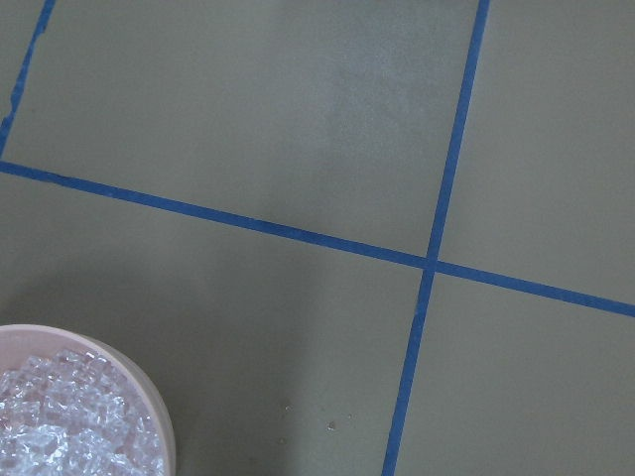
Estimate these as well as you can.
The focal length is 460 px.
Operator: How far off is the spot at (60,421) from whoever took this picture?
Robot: 34.5 cm
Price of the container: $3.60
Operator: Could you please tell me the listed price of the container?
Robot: $3.60
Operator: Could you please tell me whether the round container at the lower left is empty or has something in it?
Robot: It has something in it
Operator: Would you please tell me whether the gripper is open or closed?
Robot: I'm sorry, but the gripper isn't visible in this photo, so I can't tell.
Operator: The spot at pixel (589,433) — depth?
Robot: 38.2 cm
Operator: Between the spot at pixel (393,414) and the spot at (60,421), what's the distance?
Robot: 26.1 cm
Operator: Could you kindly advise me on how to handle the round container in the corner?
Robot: Please grip it gently by the rim and keep it level so that nothing spills out.
